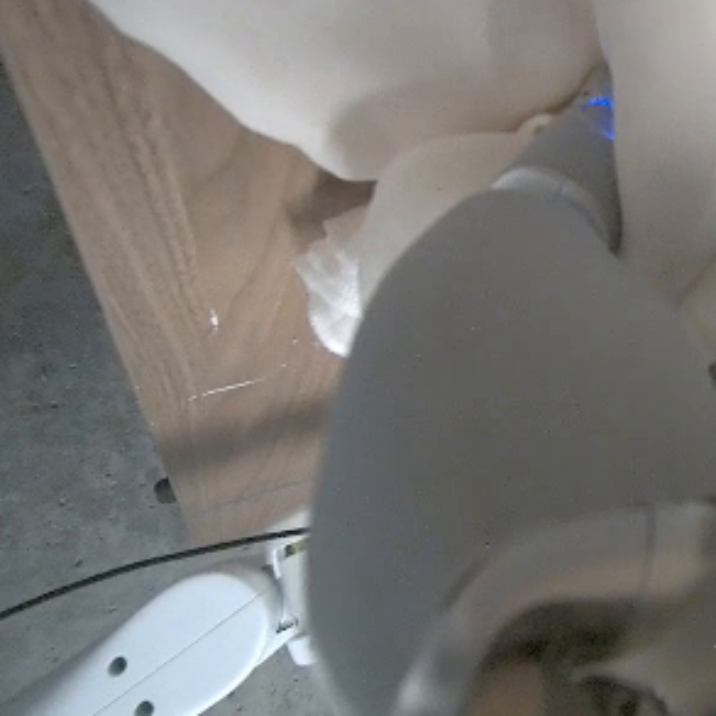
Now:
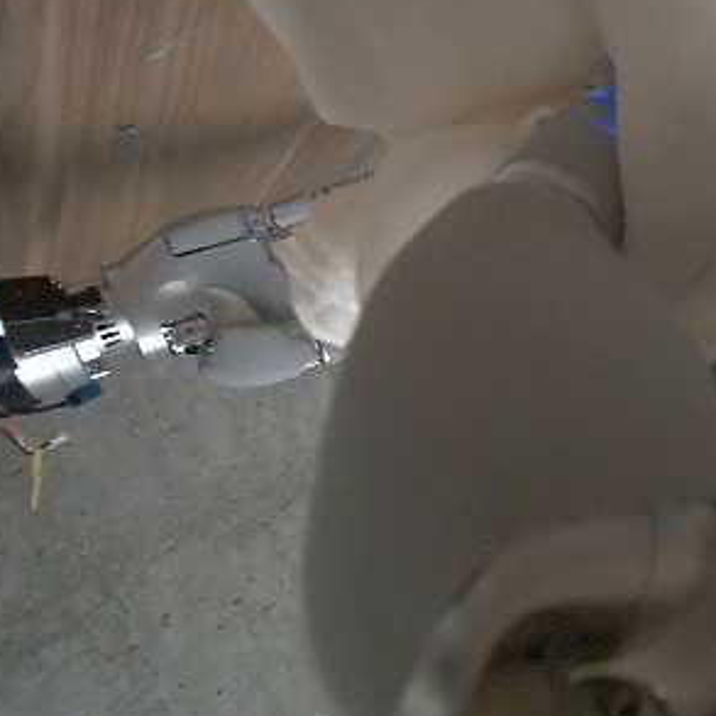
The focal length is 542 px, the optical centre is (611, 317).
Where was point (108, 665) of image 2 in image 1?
out of view
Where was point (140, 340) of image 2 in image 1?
hidden
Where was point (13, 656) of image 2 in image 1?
out of view
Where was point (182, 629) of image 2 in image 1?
out of view
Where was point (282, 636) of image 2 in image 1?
out of view
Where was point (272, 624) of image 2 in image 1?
out of view
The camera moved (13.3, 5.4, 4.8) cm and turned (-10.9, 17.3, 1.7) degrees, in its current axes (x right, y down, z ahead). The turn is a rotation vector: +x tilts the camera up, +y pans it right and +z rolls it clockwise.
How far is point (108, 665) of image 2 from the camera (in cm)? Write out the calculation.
In image 1: out of view, so can't triangulate
Depth by eye ≈ 64.0 cm
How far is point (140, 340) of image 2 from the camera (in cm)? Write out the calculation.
In image 1: hidden, so can't triangulate
Depth by eye ≈ 33.0 cm
